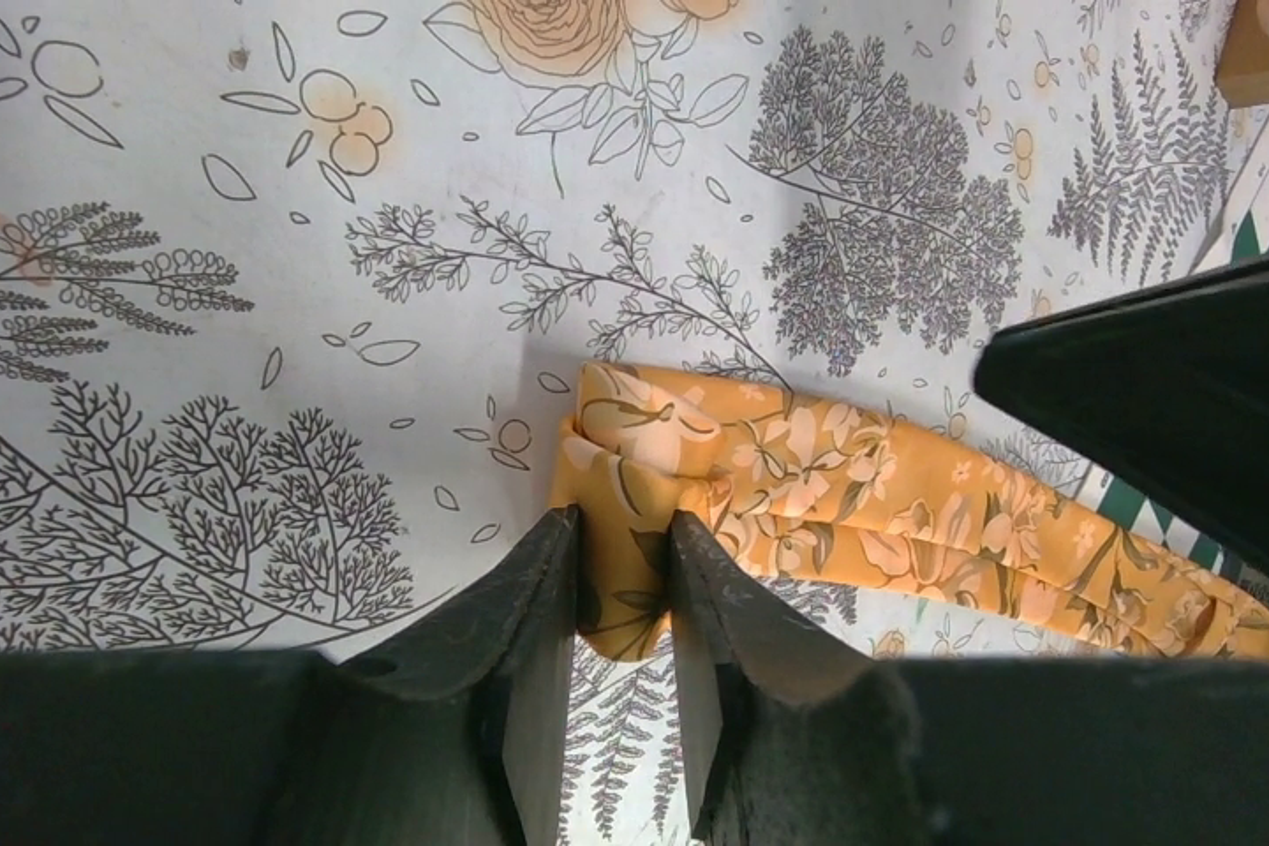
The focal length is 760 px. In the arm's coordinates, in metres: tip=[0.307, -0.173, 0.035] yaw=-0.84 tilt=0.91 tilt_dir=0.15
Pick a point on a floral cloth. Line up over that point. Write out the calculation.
Floral cloth: pixel (845, 497)
Going straight down, the gripper lands at: (621, 526)
Error right in the image ≈ 0.088 m
Error up in the image ≈ -0.010 m, ignoring height (the point only appears above the landing spot because of the viewpoint)
Image right, in the arm's axes = (cos(yaw), sin(yaw)) = (cos(-0.84), sin(-0.84)) = (0.667, -0.745)
Image up, in the arm's axes = (-sin(yaw), cos(yaw)) = (0.745, 0.667)
Move = error right × image right + error up × image up = 0.088 × (0.667, -0.745) + (-0.010) × (0.745, 0.667) = (0.051, -0.072) m
New position = tip + move = (0.307, -0.173) + (0.051, -0.072) = (0.358, -0.245) m
Length of the move = √(0.051² + (-0.072)²) = 0.088 m
Lined up to begin with (within 0.02 m)? 0.088 ≥ 0.02, so no
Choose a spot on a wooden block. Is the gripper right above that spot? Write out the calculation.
Wooden block: pixel (1259, 74)
Going straight down, the gripper lands at: (621, 526)
Error right in the image ≈ 0.326 m
Error up in the image ≈ 0.142 m
Image right, in the arm's axes = (cos(yaw), sin(yaw)) = (cos(-0.84), sin(-0.84)) = (0.667, -0.745)
Image up, in the arm's axes = (-sin(yaw), cos(yaw)) = (0.745, 0.667)
Move = error right × image right + error up × image up = 0.326 × (0.667, -0.745) + 0.142 × (0.745, 0.667) = (0.323, -0.148) m
New position = tip + move = (0.307, -0.173) + (0.323, -0.148) = (0.630, -0.321) m
Length of the move = √(0.323² + (-0.148)²) = 0.355 m
Lined up (within 0.02 m)? 0.355 ≥ 0.02, so no
